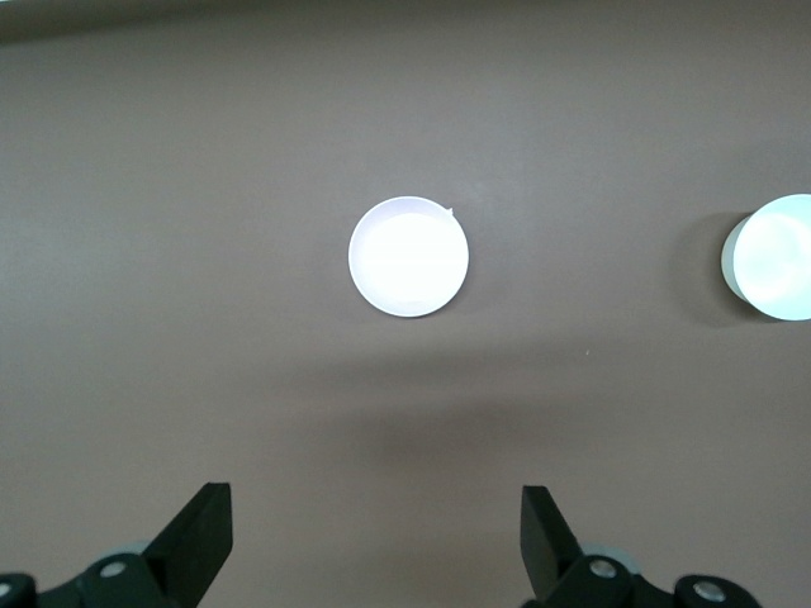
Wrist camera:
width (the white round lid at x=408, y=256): 125 millimeters
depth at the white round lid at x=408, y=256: 532 millimeters
